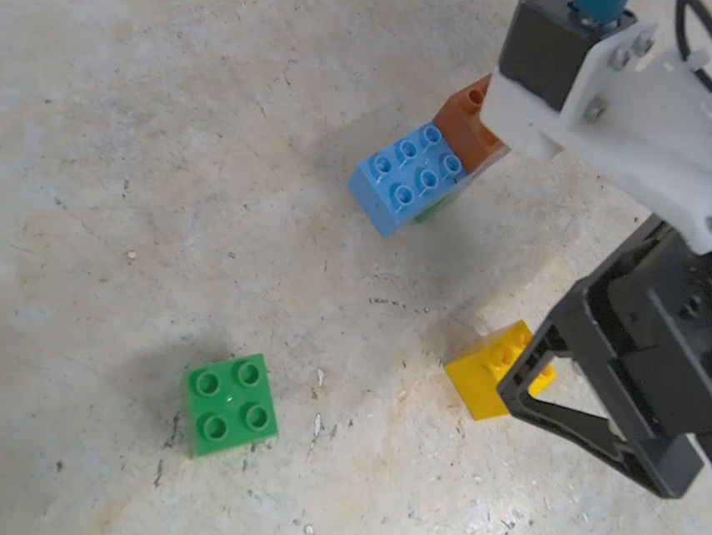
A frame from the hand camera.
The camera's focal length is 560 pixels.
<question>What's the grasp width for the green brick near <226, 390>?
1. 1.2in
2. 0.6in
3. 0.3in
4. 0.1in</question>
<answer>1</answer>
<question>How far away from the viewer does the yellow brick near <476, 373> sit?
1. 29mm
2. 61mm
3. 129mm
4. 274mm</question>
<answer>4</answer>
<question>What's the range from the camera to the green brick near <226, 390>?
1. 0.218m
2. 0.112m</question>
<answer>1</answer>
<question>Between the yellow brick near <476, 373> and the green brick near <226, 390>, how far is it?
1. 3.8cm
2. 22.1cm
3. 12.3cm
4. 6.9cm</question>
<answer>3</answer>
